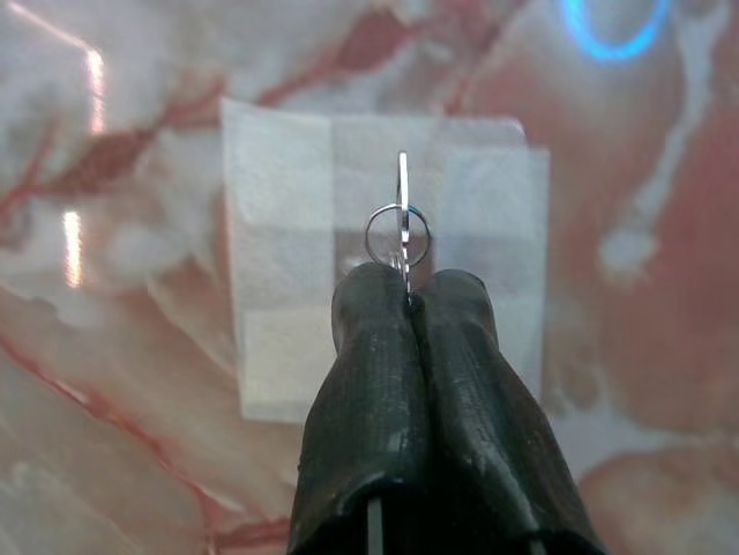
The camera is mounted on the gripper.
Input: I want to know how far the surface at <454, 93> is from the camera. Use inches. Reply in plain English.
Output: Approximately 5.0 inches.
Input: I want to know how far the surface at <477, 155> is from the camera. Use inches. Reply in plain English.
Output: Approximately 5.1 inches.
Input: I want to know how far the surface at <268, 268> is from the camera. Use inches. Reply in plain English.
Output: Approximately 5.6 inches.
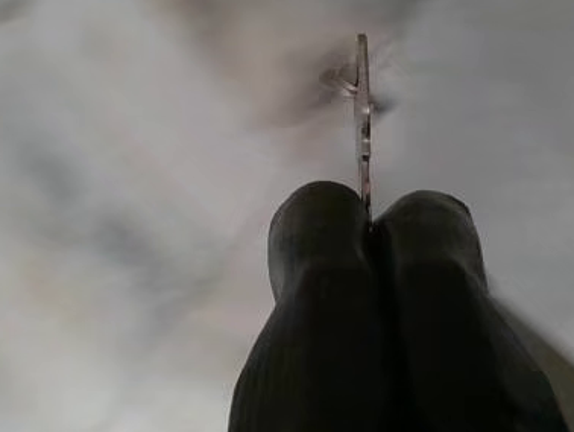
Input: I want to know how far the surface at <312, 145> is from the camera. Use inches. Reply in plain English.
Output: Approximately 24.2 inches.
Input: I want to know how far the surface at <421, 210> is from the camera. Use inches. Reply in plain English.
Output: Approximately 3.4 inches.
Input: I want to know how far the surface at <312, 127> is from the camera. Use inches. Reply in plain English.
Output: Approximately 24.1 inches.
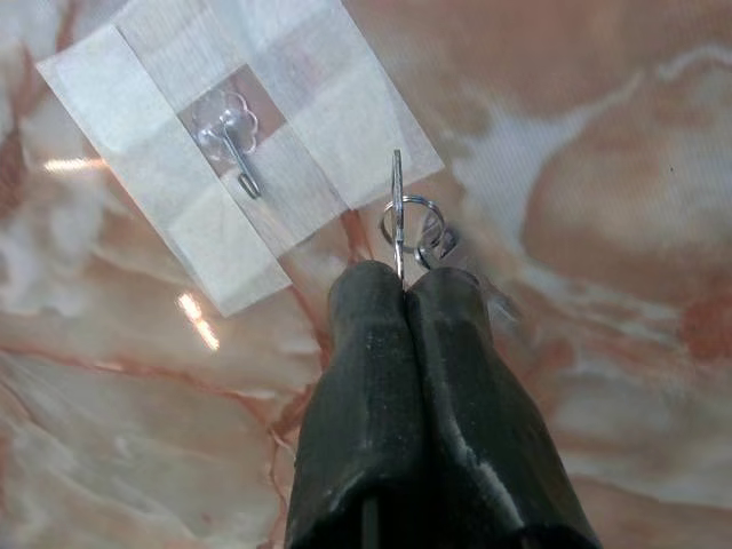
Input: I want to know how far the hook at <240, 159> is from the camera. Use inches. Reply in plain English.
Output: Approximately 5.8 inches.
Input: I want to know how far the surface at <713, 287> is from the camera. Use inches. Reply in plain English.
Output: Approximately 5.5 inches.
Input: I want to know how far the surface at <620, 153> is from the camera. Use inches. Reply in plain English.
Output: Approximately 5.1 inches.
